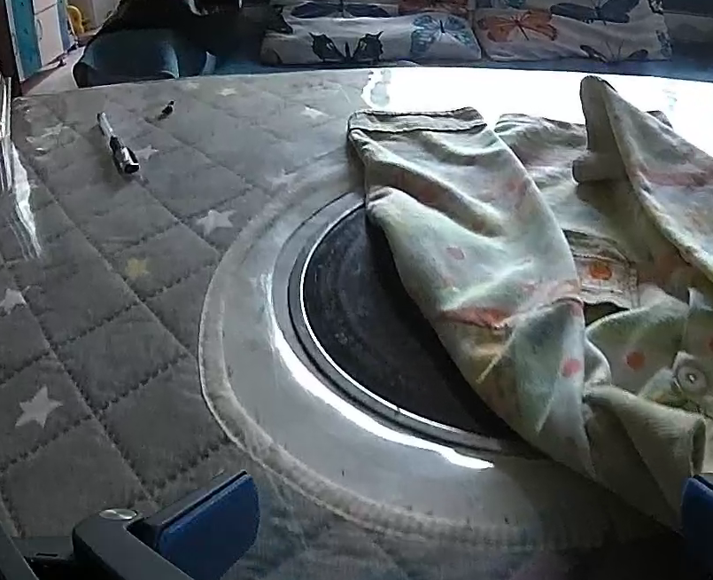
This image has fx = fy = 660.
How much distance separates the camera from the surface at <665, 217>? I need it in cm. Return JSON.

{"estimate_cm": 32.0}

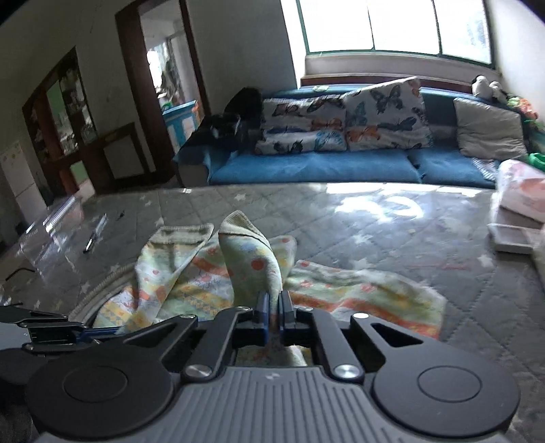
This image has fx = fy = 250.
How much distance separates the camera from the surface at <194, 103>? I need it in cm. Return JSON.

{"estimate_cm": 312.4}

